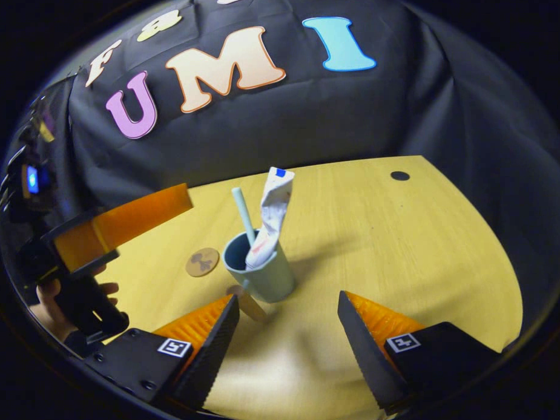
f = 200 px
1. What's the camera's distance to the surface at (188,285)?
About 11.2 inches.
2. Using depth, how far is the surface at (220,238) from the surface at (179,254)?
About 4.0 inches.
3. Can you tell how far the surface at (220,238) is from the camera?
About 15.0 inches.
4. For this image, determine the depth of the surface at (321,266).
About 10.3 inches.
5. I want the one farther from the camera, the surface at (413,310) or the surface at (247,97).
The surface at (247,97).
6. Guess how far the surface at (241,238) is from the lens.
About 9.5 inches.
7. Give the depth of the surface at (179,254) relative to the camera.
About 14.4 inches.
